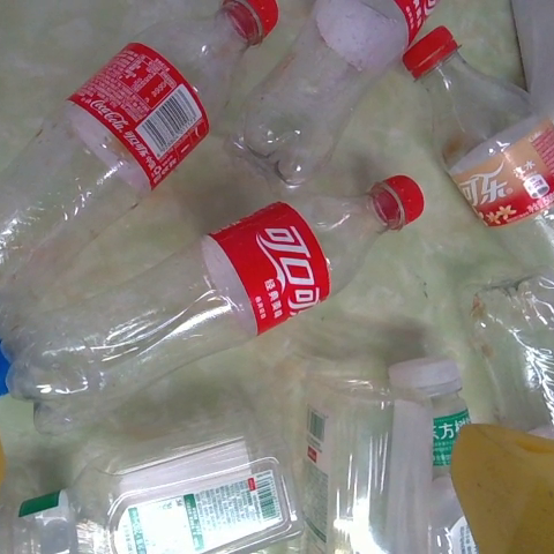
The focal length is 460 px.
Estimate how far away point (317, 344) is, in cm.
29.0
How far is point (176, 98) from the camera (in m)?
0.22
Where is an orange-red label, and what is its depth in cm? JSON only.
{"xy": [522, 181], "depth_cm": 26.9}
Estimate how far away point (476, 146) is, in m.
0.28
